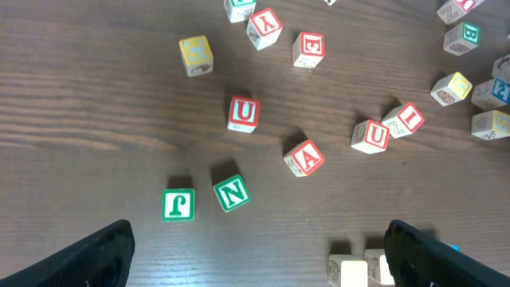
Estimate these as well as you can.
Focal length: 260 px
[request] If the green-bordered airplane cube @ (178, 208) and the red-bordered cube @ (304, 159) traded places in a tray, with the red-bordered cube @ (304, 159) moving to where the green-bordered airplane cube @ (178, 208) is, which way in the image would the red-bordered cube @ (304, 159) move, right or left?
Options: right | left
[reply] left
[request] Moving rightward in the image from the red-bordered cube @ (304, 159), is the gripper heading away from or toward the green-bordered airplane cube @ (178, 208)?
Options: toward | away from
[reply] away from
